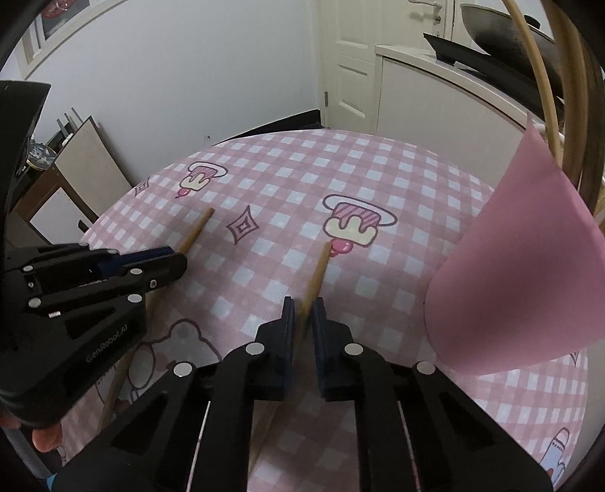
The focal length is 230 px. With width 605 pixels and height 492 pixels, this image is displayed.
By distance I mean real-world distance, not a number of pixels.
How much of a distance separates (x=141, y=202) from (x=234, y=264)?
0.14m

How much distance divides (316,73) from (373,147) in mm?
1435

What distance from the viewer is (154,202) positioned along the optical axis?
19.3 cm

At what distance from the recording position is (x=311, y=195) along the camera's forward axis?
0.17 m

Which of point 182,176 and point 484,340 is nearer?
point 484,340

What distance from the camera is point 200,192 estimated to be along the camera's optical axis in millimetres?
191

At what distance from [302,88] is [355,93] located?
1.349 ft

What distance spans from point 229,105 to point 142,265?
1.41 metres

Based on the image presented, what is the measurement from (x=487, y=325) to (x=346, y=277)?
0.09 metres

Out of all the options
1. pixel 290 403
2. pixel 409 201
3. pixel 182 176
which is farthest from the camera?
pixel 182 176

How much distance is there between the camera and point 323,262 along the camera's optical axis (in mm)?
141

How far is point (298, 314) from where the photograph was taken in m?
0.12

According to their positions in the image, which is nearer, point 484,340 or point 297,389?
point 484,340

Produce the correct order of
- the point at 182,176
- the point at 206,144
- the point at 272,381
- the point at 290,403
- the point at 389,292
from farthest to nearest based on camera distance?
the point at 206,144
the point at 182,176
the point at 389,292
the point at 290,403
the point at 272,381

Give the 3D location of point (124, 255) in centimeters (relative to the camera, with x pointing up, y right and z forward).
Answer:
(-0.6, -10.9, 11.4)

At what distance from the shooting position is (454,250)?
0.339ft

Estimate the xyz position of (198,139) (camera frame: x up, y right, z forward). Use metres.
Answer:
(0.664, -0.646, 1.247)

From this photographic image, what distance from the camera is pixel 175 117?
1064mm

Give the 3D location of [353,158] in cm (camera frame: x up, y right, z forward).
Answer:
(7.9, 4.5, 19.7)

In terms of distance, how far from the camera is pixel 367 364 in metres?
0.07

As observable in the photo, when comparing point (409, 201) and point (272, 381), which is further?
point (409, 201)

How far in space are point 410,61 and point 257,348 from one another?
42.6cm

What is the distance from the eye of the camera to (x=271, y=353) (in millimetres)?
80
